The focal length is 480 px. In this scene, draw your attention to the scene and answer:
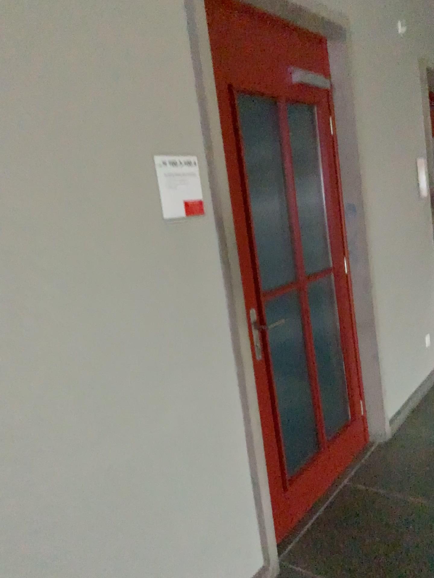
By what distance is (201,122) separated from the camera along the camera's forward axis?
68.5 inches

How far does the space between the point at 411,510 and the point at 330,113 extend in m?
2.07

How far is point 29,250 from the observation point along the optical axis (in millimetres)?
1222

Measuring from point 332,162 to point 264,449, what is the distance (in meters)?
1.59

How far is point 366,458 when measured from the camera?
2.78 meters

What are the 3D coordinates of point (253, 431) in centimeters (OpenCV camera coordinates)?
(15, 58, 190)

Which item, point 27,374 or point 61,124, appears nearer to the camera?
point 27,374

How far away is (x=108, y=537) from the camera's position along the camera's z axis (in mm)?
1386

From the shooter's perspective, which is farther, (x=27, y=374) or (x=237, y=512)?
(x=237, y=512)

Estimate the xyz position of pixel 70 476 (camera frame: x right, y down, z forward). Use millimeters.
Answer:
(-390, 518, 1291)

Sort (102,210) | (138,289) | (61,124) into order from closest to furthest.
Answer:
1. (61,124)
2. (102,210)
3. (138,289)

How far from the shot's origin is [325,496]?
2.46 meters

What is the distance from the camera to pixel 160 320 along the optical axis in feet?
5.16

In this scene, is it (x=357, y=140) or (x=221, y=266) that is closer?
(x=221, y=266)

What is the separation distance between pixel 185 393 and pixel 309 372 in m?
1.16

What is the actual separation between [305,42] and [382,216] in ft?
4.08

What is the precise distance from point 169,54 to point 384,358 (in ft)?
7.75

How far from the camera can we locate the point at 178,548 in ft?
5.27

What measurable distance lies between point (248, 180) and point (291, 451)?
1.37 metres

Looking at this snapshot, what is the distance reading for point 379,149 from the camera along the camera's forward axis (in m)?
3.17

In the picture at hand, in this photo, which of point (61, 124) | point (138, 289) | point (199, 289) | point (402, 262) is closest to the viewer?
point (61, 124)

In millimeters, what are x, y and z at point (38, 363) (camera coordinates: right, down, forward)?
(-453, 207, 1234)

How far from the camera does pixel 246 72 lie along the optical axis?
208cm
